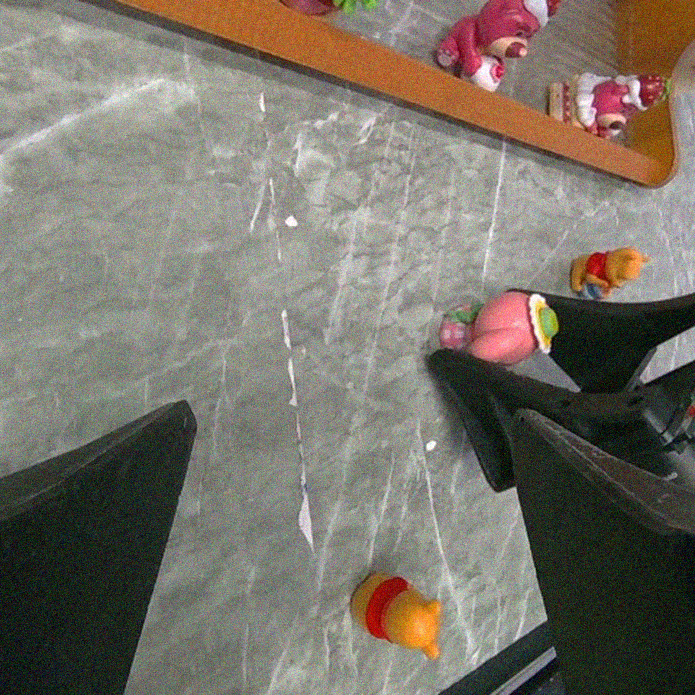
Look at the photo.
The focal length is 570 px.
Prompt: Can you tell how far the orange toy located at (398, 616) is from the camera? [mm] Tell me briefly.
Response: About 248 mm from the camera.

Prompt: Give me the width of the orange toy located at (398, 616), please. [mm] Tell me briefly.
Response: Roughly 26 mm.

